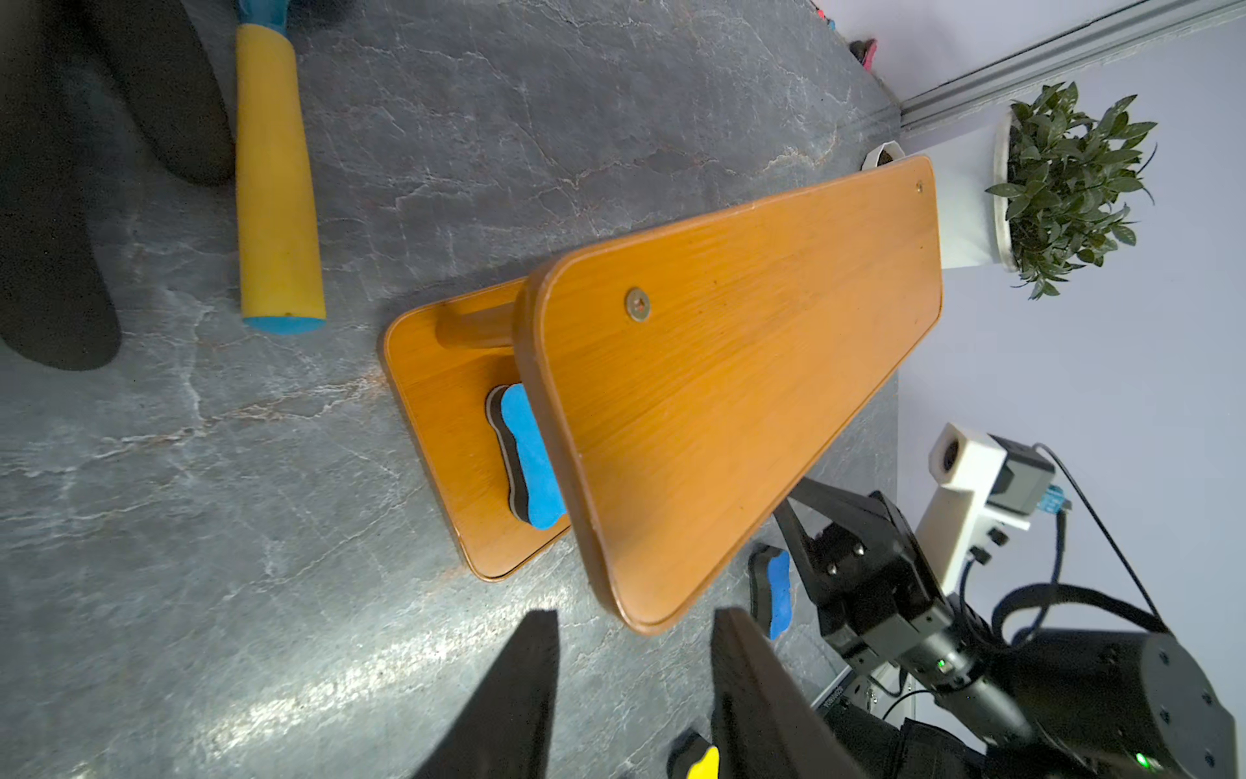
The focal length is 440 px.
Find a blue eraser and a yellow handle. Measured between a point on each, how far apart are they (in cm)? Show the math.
Blue eraser: at (538, 507), depth: about 21.7 cm
Yellow handle: at (279, 241), depth: about 15.6 cm
Gap in the image plane: about 13.2 cm
Depth gap = 21.7 - 15.6 = 6.1 cm
Distance = sqrt(gap in the image plane^2 + depth gap^2) = sqrt(13.2^2 + 6.1^2) = 14.5 cm
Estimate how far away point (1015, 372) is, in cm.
60.5
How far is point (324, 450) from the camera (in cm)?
18.5
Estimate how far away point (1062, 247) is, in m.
0.44
